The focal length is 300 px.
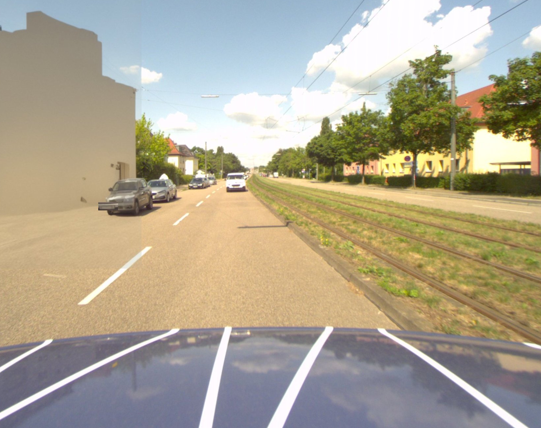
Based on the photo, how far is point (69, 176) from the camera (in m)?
21.7

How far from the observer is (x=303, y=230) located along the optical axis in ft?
28.9

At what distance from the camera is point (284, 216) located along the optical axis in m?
11.7

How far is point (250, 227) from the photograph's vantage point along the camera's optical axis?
9742 mm

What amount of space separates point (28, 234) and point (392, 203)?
17785 mm

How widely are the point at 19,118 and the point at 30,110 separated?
34.4 inches

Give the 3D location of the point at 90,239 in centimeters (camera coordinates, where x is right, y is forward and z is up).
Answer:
(-516, 799, -73)

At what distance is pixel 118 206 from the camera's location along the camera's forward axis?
10740 millimetres

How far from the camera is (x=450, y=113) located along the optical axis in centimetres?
2809

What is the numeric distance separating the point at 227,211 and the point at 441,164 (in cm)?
3327

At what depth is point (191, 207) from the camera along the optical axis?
50.7 ft

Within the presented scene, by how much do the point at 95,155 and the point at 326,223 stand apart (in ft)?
81.9

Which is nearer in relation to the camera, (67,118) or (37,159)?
(37,159)

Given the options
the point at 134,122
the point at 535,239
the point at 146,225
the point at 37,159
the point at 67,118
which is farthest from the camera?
the point at 134,122

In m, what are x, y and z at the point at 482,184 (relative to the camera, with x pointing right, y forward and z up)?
(16.51, 26.50, 2.58)

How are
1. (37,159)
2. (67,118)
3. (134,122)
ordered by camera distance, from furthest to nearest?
1. (134,122)
2. (67,118)
3. (37,159)

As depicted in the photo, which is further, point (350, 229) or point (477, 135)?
point (477, 135)

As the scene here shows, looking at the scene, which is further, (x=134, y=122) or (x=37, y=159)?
(x=134, y=122)

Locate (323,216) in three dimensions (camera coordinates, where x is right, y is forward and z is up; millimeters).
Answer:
(1940, 12334, -27)

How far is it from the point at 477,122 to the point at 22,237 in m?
34.4

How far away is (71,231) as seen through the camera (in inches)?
358

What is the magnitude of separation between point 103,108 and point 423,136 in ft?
130

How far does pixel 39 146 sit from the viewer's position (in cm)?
1784
